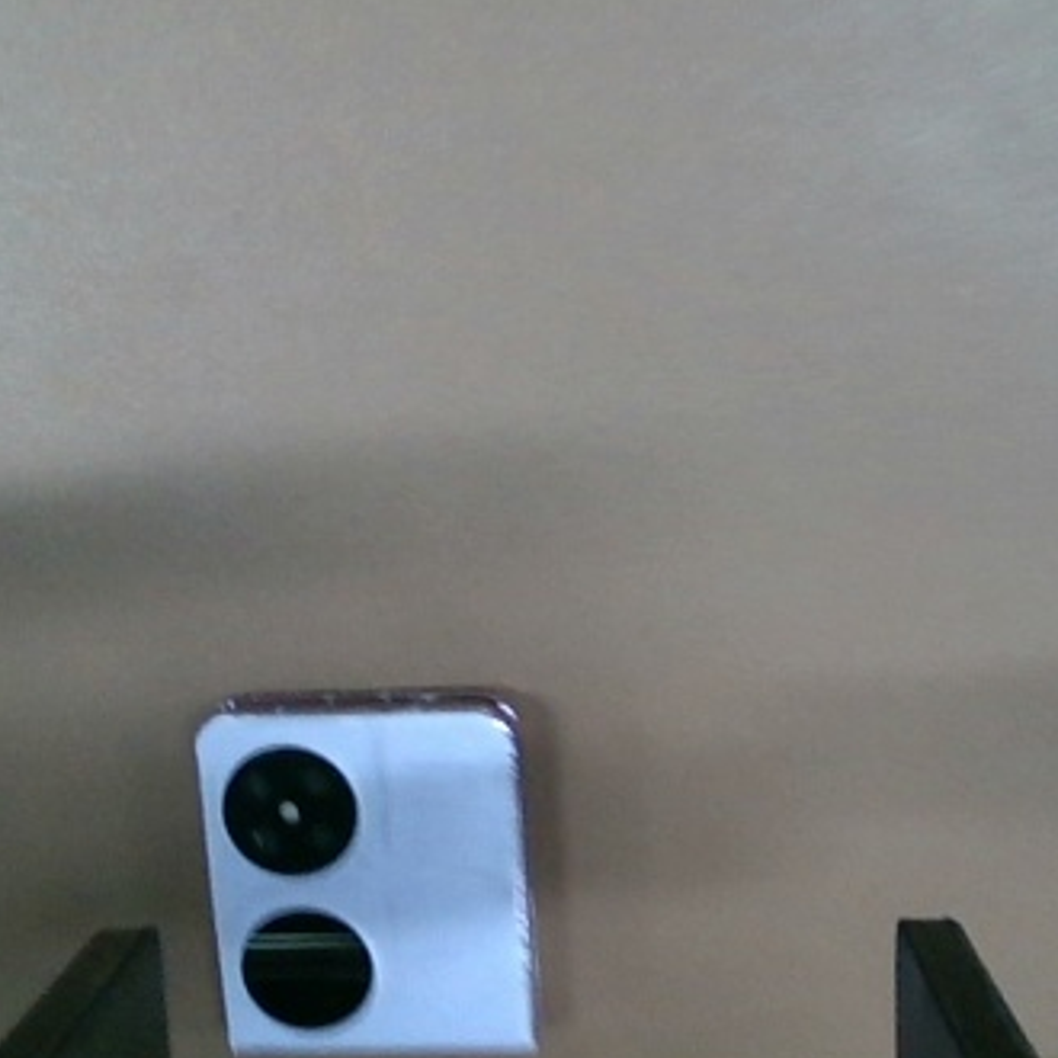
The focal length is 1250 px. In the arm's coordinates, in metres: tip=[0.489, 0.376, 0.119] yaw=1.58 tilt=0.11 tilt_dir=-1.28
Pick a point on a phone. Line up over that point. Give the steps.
Phone: at (370, 873)
Going straight down, the gripper lands at: (617, 671)
Error right in the picture ≈ -0.054 m
Error up in the picture ≈ -0.043 m
Picture right, in the arm's axes = (cos(yaw), sin(yaw)) = (cos(1.58), sin(1.58)) = (-0.009, 1.000)
Picture up, in the arm's axes = (-sin(yaw), cos(yaw)) = (-1.000, -0.009)
Move = error right × picture right + error up × picture up = -0.054 × (-0.009, 1.000) + (-0.043) × (-1.000, -0.009) = (0.043, -0.054) m
Goal = tip + move = (0.489, 0.376) + (0.043, -0.054) = (0.532, 0.322) m
Distance to move = √(0.043² + (-0.054)²) = 0.069 m
Lined up to begin with (within 0.02 m)? 0.069 ≥ 0.02, so no
